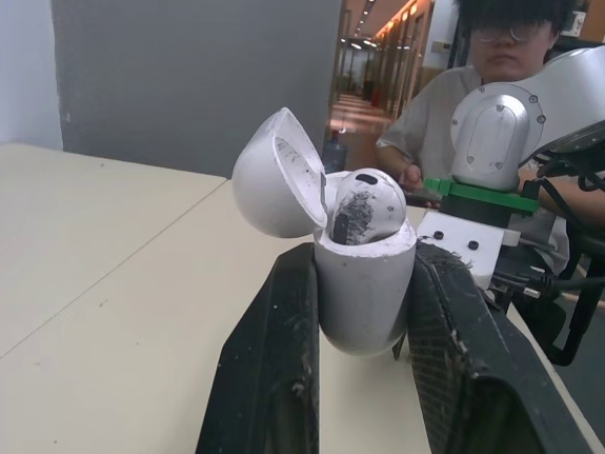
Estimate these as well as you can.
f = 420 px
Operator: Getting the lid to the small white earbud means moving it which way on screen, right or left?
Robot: right
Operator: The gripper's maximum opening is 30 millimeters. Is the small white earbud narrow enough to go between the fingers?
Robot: yes
